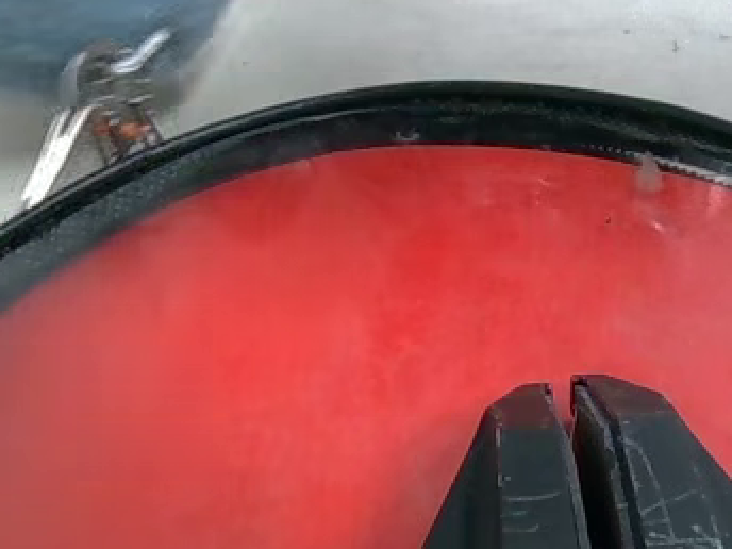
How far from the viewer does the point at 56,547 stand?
109 millimetres

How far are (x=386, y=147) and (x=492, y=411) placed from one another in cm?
7.0

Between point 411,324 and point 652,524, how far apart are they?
0.213 feet

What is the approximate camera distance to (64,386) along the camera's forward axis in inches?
4.87

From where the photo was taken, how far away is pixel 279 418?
118 mm

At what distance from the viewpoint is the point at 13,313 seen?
0.132 meters

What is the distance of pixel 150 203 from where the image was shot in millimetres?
144

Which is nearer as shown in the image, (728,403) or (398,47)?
(728,403)

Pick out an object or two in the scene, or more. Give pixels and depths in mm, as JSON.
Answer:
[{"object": "table tennis paddle", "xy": [335, 418], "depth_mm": 117}]

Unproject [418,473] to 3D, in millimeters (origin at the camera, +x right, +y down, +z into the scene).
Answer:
(7, 26, 109)

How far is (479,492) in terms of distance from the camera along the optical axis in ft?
0.246

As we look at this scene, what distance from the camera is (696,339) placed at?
4.75 inches

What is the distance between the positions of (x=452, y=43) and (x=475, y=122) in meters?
0.064

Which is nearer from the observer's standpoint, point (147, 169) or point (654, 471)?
point (654, 471)

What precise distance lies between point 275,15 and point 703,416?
156 millimetres

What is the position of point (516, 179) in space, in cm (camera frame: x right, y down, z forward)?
(2.7, -1.6, 14.7)

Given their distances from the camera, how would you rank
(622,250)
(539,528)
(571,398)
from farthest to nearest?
(622,250) → (571,398) → (539,528)

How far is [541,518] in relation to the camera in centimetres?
6.8
